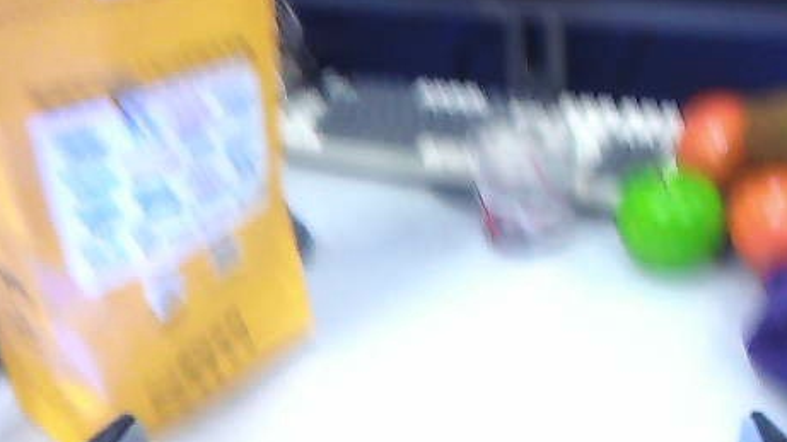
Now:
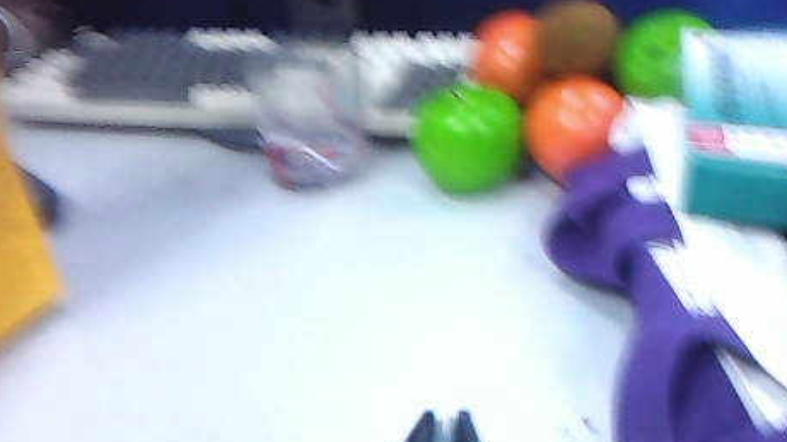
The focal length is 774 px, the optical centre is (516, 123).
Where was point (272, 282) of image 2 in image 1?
[483, 341]
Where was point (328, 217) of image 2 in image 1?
[533, 282]
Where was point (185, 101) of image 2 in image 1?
[413, 155]
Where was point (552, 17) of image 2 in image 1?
[761, 114]
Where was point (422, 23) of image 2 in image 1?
[627, 86]
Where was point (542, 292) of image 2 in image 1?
[738, 393]
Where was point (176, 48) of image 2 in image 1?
[408, 107]
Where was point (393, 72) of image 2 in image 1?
[599, 147]
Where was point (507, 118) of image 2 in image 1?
[710, 206]
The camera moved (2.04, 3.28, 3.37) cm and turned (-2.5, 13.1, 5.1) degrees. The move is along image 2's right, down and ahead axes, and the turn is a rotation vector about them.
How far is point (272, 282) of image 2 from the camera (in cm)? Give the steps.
In image 1: (483, 341)
Lens distortion: small
Corrected for the turn = (483, 341) rotated by (2.5, -13.1, -5.1) degrees = (321, 322)
Disparity in x = 321 - 272 = 49 px
Pixels from centre = 321 - 516 = -195 px
Depth = (focal length * move right - pixels from centre * move ahead) / disparity = (774 * 2.04 - (-195) * 3.37) / 49 = (1578.96 - (-657.15)) / 49 = 2236.11 / 49 = 45.6 cm
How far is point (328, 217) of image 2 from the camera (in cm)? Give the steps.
In image 1: (533, 282)
Lens distortion: small
Corrected for the turn = (533, 282) rotated by (2.5, -13.1, -5.1) degrees = (367, 256)
Disparity in x = 367 - 328 = 39 px
Pixels from centre = 367 - 516 = -149 px
Depth = (focal length * move right - pixels from centre * move ahead) / disparity = (774 * 2.04 - (-149) * 3.37) / 39 = (1578.96 - (-502.13)) / 39 = 2081.09 / 39 = 53.4 cm
